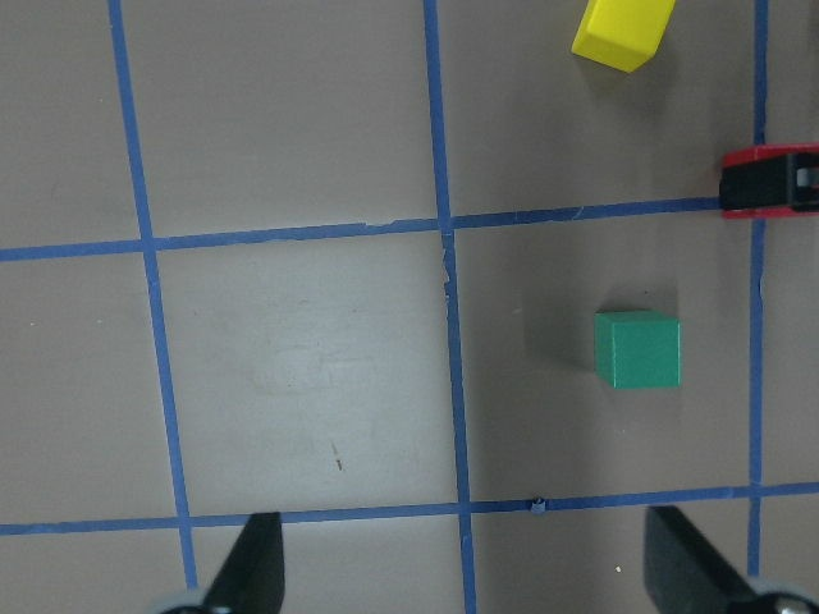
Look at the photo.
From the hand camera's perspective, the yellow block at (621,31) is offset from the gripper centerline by 21.8 cm up.
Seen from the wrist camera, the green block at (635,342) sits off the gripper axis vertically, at 0.5 cm up.
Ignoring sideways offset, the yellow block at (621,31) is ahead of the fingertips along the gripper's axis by 25.8 cm.
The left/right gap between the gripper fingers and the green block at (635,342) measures 14.8 cm to the right.
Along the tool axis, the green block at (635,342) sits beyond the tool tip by 27.0 cm.
